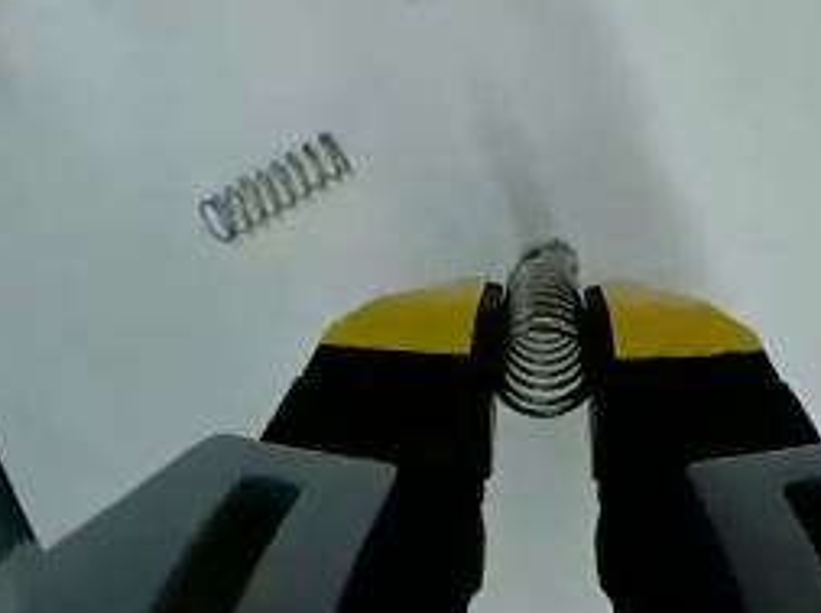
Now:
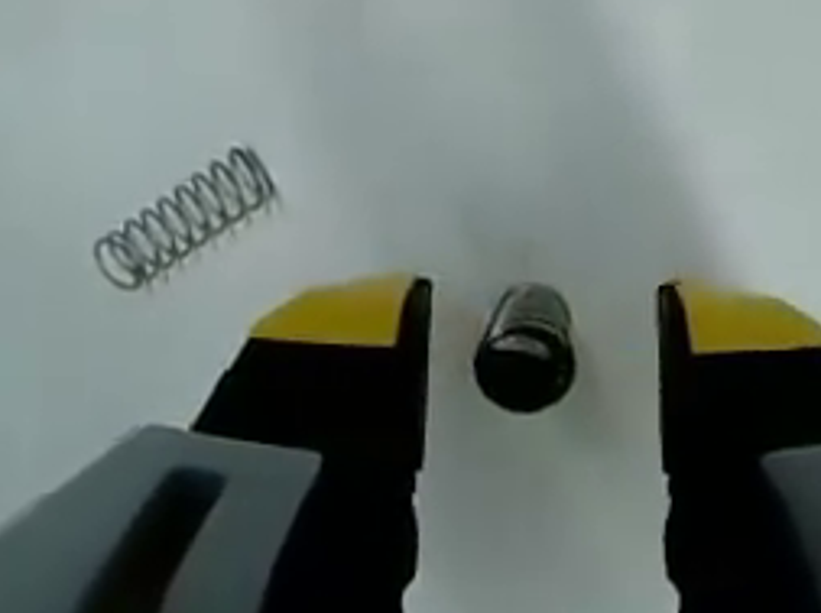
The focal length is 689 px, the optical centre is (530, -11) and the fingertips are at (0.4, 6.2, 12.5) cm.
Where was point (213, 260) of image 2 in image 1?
[297, 220]
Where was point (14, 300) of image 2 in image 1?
[117, 252]
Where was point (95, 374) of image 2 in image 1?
[193, 323]
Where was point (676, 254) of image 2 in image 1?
[666, 236]
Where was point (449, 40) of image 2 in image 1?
[492, 56]
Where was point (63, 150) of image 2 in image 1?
[166, 128]
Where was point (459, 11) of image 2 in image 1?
[500, 32]
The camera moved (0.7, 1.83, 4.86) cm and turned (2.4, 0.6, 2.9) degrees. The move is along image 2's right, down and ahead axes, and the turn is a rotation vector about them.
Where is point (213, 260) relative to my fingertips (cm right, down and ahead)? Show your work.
Match in image 1: (297, 220)
Lens distortion: too large to triangulate
Depth by eye ≈ 15.0 cm
Right of the camera ≈ -8.0 cm
Down from the camera ≈ 6.8 cm
Offset = (right, down, depth) - fingertips = (-8.0, 6.8, 15.0) - (0.4, 6.2, 12.5) = (-8.4, 0.6, 2.5) cm
If I closed now, would that point be between the fingertips? no
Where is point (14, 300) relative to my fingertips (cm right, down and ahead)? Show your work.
Match in image 1: (117, 252)
Lens distortion: too large to triangulate
Depth by eye ≈ 14.5 cm
Right of the camera ≈ -15.2 cm
Down from the camera ≈ 9.2 cm
Offset = (right, down, depth) - fingertips = (-15.2, 9.2, 14.5) - (0.4, 6.2, 12.5) = (-15.6, 3.0, 2.0) cm
If I closed now, would that point be between the fingertips? no
